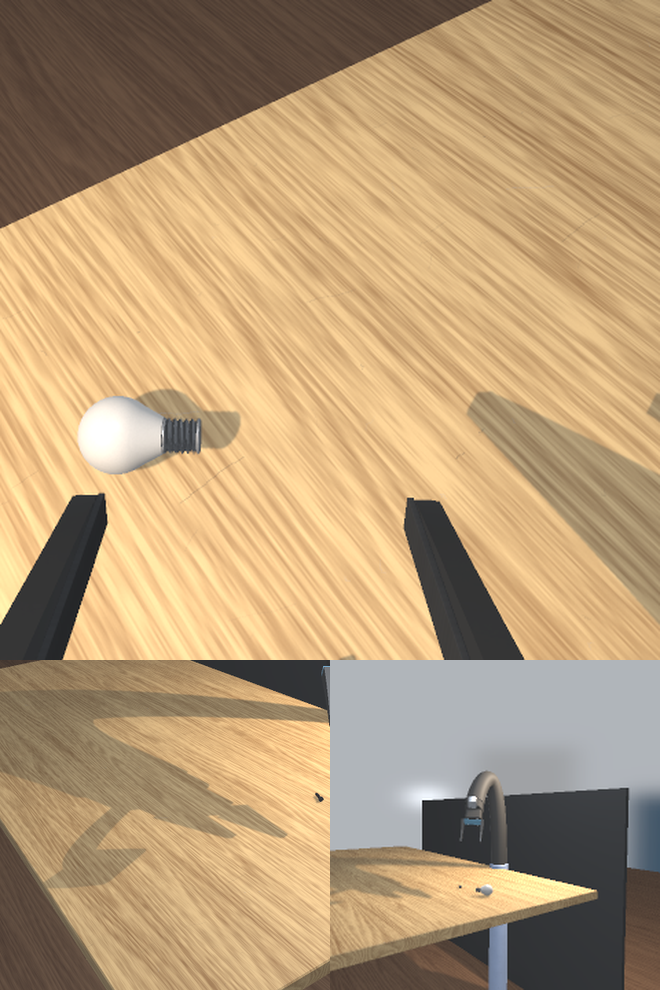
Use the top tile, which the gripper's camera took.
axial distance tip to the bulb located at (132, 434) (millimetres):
134
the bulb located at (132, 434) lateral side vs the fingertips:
left
